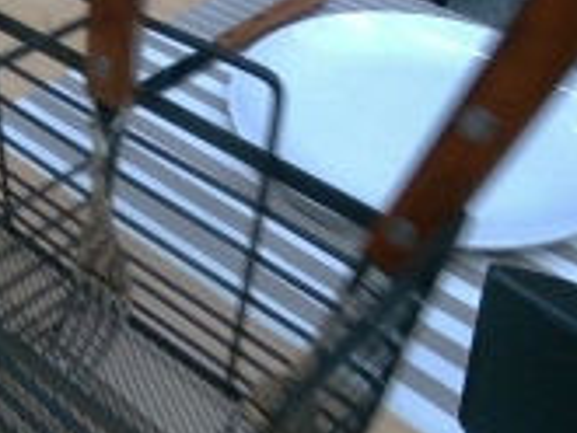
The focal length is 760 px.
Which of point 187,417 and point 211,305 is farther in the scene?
point 211,305

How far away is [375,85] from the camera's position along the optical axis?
0.458 m

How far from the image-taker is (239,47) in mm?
471

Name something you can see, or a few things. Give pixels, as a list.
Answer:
- wire basket (78, 361)

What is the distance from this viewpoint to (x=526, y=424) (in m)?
0.092

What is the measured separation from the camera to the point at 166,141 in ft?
1.310

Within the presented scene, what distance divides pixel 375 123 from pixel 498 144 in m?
0.283

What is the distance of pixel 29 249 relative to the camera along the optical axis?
1.059ft

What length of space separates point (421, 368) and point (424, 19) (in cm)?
25.4

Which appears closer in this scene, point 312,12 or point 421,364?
point 421,364

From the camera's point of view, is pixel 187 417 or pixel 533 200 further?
pixel 533 200

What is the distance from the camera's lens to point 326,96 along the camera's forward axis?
44.4 centimetres

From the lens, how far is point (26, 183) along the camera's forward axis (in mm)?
350

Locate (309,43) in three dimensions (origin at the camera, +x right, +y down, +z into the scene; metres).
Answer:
(0.010, -0.101, 0.468)

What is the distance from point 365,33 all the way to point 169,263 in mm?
219

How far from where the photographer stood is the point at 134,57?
18.4 centimetres

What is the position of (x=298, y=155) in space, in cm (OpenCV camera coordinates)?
(0.4, -3.1, 40.0)

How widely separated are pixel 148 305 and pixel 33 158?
0.374 feet
